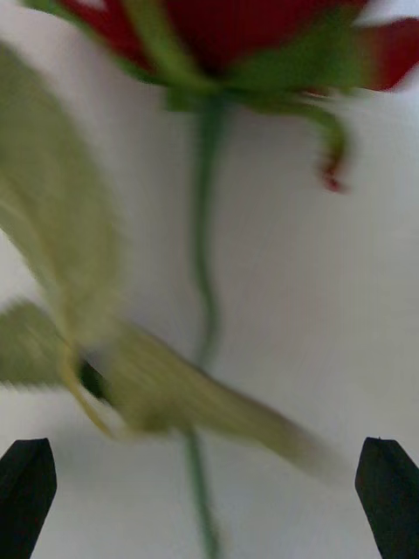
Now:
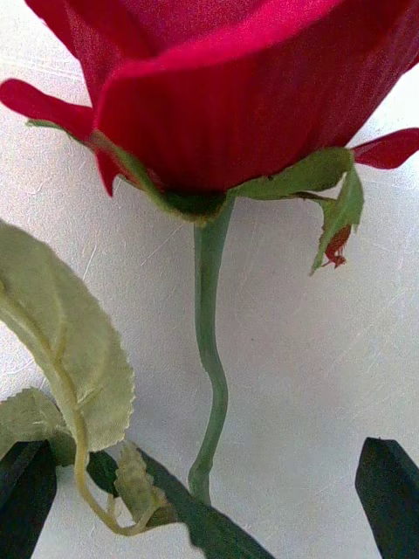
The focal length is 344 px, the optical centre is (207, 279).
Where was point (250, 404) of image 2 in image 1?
[240, 337]
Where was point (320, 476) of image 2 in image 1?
[307, 413]
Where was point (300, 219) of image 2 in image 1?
[300, 150]
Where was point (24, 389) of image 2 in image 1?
[14, 305]
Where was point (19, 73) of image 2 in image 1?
out of view
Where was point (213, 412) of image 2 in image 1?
[203, 342]
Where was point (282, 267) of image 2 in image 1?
[279, 199]
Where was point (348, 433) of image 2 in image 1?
[336, 372]
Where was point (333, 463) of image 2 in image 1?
[320, 401]
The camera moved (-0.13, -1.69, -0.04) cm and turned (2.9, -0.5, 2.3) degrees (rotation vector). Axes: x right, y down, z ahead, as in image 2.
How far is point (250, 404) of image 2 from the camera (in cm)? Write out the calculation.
In image 1: (240, 337)
Lens distortion: small
With the camera's turn undone = (240, 337) rotated by (-2.9, 0.5, -2.3) degrees = (246, 354)
Parallax in y = 354 - 404 = -50 px
Pixels from centre = 354 - 279 = 75 px
Depth = (focal length * move down - pixels from centre * move ahead) / parallax = (344 * (-1.69) - 75 * (-0.04)) / (-50) = (-581.36 - (-3)) / (-50) = -578.36 / (-50) = 11.6 cm
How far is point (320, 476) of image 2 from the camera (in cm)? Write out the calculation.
In image 1: (307, 413)
Lens distortion: small
With the camera's turn undone = (307, 413) rotated by (-2.9, 0.5, -2.3) degrees = (318, 430)
Parallax in y = 430 - 476 = -46 px
Pixels from centre = 430 - 279 = 151 px
Depth = (focal length * move down - pixels from centre * move ahead) / parallax = (344 * (-1.69) - 151 * (-0.04)) / (-46) = (-581.36 - (-6.04)) / (-46) = -575.32 / (-46) = 12.5 cm
